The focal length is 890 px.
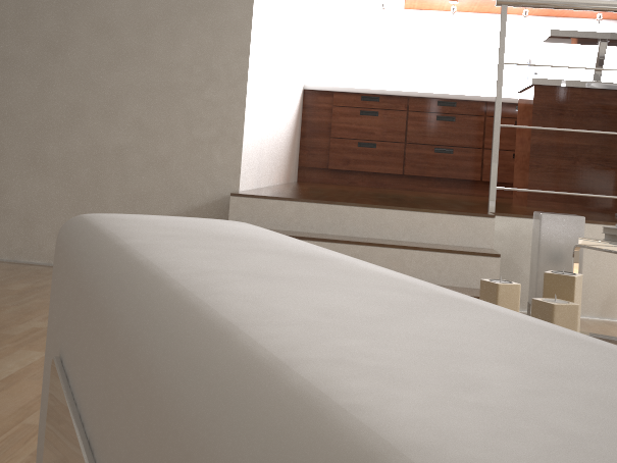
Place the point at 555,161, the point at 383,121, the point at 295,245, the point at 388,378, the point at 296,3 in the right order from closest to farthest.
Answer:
the point at 388,378 → the point at 295,245 → the point at 555,161 → the point at 296,3 → the point at 383,121

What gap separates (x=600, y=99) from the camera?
5476 millimetres

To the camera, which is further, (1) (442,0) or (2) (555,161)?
(1) (442,0)

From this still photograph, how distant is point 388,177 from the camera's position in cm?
733

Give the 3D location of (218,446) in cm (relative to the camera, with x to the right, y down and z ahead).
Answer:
(-2, 5, 21)

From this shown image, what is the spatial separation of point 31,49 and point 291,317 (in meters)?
4.50

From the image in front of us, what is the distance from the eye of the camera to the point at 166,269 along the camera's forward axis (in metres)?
0.38

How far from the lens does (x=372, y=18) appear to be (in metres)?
7.83

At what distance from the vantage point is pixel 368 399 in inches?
7.9

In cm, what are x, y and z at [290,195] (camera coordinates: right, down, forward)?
(-9, -18, 443)

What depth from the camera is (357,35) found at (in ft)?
25.8

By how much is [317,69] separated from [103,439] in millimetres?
7701

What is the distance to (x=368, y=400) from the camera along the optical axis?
0.20 m

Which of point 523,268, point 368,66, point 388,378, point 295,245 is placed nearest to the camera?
point 388,378

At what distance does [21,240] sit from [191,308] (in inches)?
175

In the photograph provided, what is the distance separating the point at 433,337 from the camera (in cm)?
27

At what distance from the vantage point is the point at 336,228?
13.6 ft

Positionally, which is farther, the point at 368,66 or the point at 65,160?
the point at 368,66

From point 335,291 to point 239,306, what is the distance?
0.18 ft

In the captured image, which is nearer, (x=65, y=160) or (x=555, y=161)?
(x=65, y=160)

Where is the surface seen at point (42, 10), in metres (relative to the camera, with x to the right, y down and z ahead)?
(-1.37, -1.13, 4.42)

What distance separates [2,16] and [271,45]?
153 cm

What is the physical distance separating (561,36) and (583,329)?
208 cm
